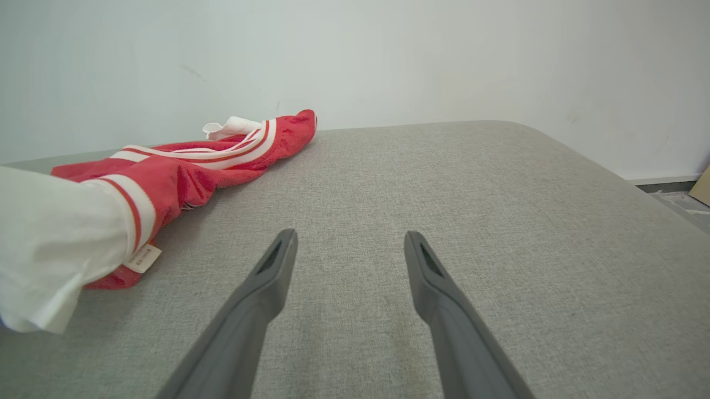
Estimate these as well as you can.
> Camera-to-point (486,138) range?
~0.372 meters
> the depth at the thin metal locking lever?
Thin metal locking lever not visible
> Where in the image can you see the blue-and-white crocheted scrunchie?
Not found
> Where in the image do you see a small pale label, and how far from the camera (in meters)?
(143,257), 0.186 meters
